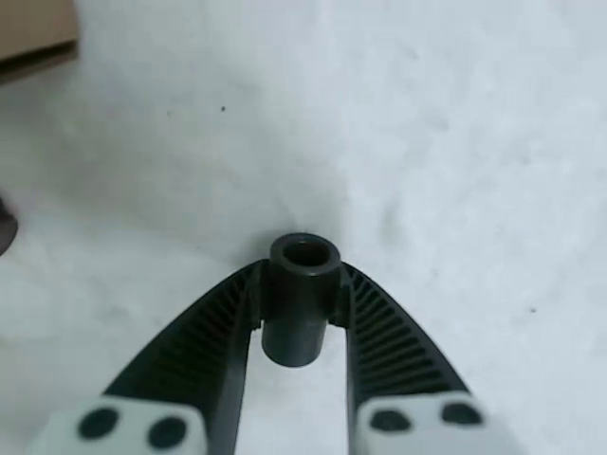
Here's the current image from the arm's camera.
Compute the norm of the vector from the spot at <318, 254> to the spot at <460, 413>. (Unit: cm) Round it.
6cm
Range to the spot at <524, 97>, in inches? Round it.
4in
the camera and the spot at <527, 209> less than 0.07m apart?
no
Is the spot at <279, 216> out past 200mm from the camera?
no
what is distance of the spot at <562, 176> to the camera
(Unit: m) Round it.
0.11m
